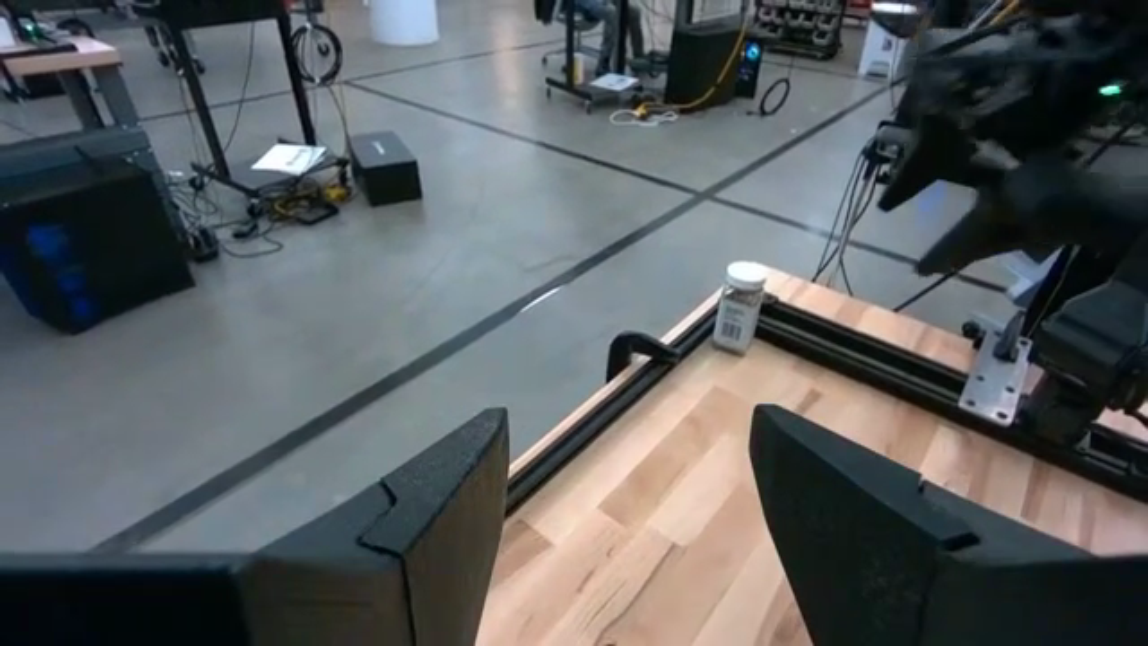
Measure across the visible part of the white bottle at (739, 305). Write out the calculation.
Physical size ≈ 11.3 cm
Endpoints: (729, 351), (750, 262)
Apparent size = √((750 − 729)² + (351 − 262)²) = 91 px
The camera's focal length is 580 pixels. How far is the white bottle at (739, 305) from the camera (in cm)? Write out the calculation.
Depth = focal length × physical size / apparent size = 580 × 11.3 / 91 = 72.0 cm
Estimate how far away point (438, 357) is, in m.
2.074
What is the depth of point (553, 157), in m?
3.713
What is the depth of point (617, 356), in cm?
69.7
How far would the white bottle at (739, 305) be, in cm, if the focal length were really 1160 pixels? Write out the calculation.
Depth = focal length × physical size / apparent size = 1160 × 11.3 / 91 = 144.0 cm
